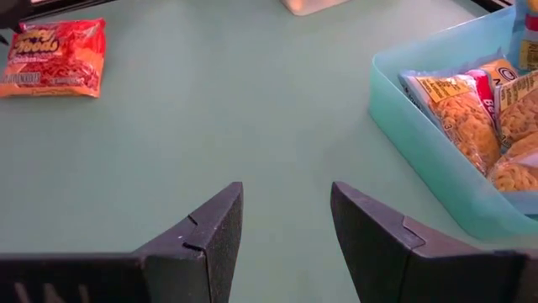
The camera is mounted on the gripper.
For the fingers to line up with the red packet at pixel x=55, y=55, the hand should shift 0.29m left.
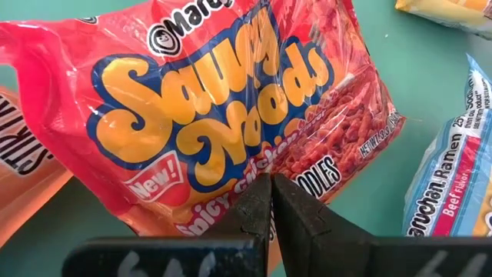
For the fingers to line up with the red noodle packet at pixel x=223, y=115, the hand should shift 0.02m left.
